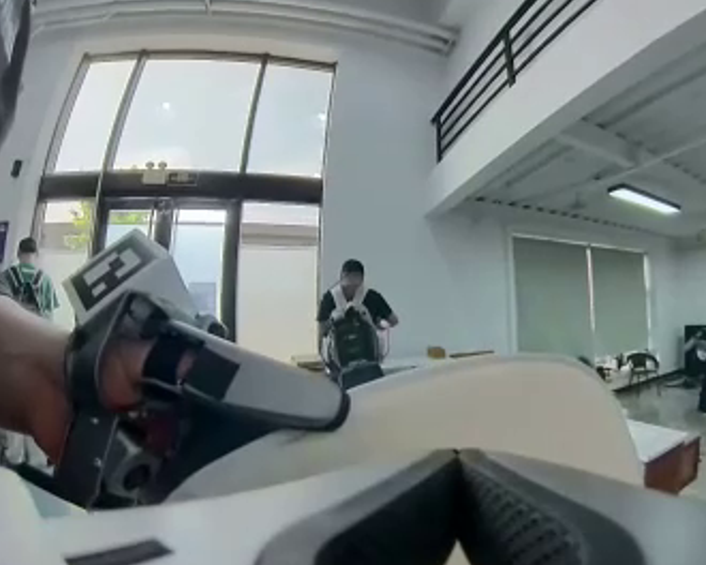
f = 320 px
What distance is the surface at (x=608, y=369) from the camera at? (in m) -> ~3.584 m
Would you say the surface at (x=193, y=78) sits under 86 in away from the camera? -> nope
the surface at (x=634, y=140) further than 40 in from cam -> yep
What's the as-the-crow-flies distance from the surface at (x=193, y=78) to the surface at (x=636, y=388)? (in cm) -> ~787.0 cm
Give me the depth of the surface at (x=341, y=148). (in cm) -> ~353.9 cm
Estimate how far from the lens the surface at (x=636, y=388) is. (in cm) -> ~380.5 cm
